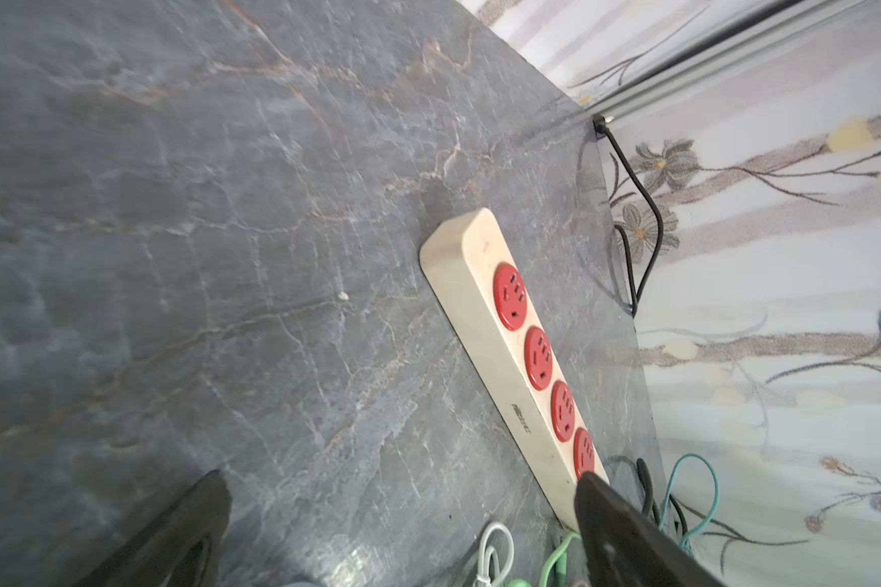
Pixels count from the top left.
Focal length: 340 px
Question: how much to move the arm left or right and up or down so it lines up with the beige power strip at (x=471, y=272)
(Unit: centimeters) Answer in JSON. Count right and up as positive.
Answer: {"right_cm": 3.4, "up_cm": 2.3}

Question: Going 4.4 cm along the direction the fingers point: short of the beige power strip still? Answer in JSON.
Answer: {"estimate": true}

